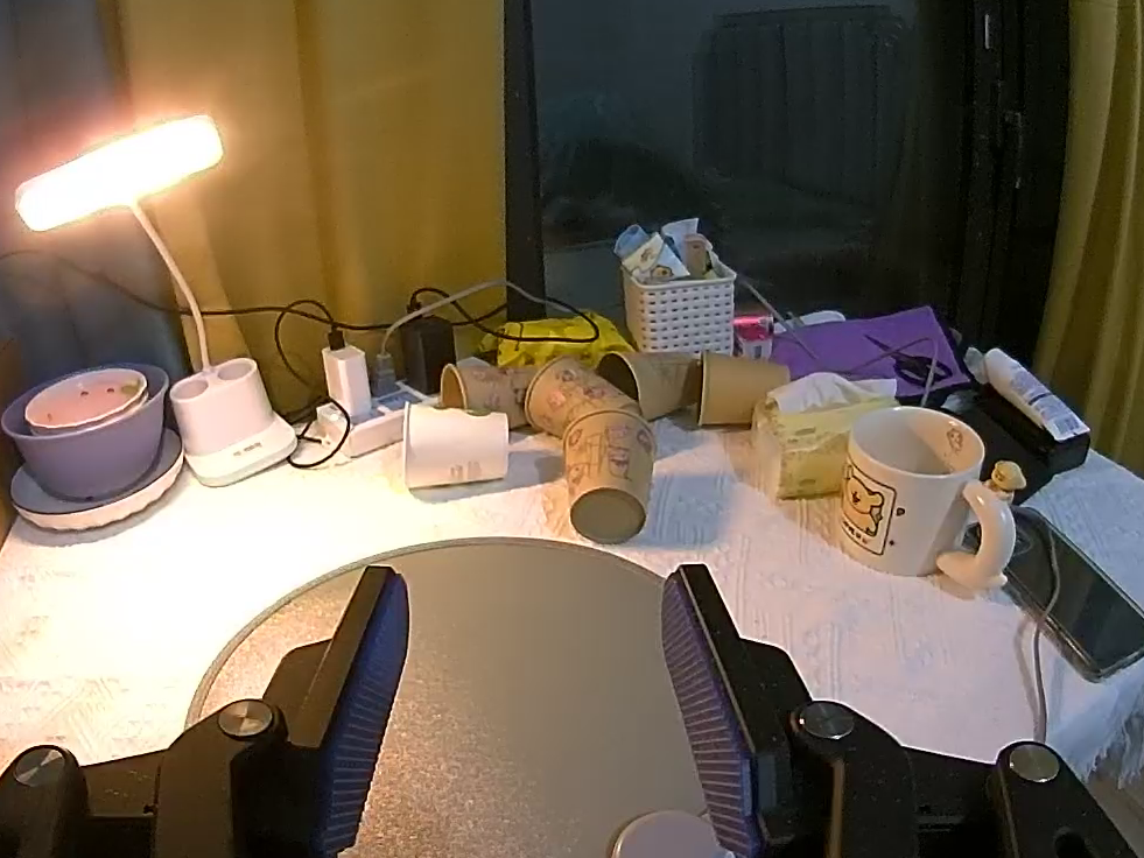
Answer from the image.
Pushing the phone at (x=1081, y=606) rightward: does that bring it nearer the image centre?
no

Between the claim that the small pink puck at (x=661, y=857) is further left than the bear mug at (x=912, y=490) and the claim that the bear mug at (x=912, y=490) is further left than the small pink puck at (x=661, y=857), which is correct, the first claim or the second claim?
the first claim

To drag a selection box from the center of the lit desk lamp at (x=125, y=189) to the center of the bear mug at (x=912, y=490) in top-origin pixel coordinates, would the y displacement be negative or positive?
positive

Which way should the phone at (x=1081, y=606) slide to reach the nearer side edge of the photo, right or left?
right

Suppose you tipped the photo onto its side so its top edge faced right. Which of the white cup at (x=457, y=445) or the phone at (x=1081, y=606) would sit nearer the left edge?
the phone

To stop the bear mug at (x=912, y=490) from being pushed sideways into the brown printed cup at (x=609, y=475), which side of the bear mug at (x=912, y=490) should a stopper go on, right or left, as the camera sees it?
left

